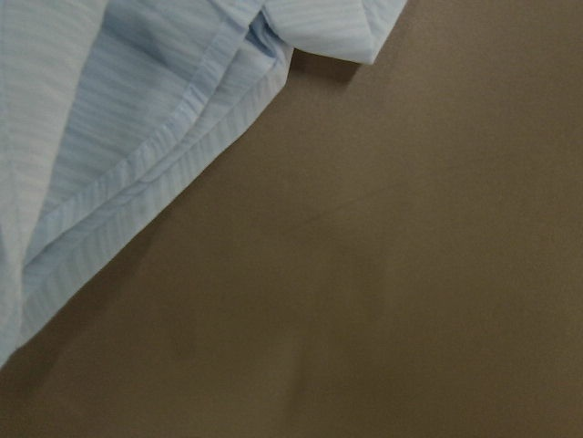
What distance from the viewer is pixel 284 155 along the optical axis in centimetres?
19.6

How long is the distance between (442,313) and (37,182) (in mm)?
194

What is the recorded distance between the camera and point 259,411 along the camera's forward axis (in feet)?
0.631

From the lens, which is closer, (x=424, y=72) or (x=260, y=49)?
(x=260, y=49)

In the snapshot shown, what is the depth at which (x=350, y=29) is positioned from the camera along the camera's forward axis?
7.71 inches

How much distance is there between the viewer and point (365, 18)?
200mm

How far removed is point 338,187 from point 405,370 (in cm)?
9.7

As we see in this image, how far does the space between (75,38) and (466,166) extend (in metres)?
0.191

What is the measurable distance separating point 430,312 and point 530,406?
0.269ft

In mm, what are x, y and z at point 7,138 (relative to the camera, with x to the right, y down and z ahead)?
(-107, -30, 157)

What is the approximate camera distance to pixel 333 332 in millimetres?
201

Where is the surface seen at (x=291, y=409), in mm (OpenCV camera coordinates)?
(0, 89, 196)

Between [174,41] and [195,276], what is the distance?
100 mm

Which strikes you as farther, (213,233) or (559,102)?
(559,102)

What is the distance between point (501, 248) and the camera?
22.5 cm

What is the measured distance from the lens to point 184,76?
0.179 m

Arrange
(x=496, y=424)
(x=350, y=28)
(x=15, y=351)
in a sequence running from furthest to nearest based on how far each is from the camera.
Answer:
(x=496, y=424) → (x=350, y=28) → (x=15, y=351)

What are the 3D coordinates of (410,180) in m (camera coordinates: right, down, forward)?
(0.059, -0.019, 0.212)

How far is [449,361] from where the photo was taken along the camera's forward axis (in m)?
0.216

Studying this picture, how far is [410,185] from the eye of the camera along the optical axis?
0.212 meters

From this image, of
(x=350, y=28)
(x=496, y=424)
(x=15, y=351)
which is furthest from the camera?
(x=496, y=424)

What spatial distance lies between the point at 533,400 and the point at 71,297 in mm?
238
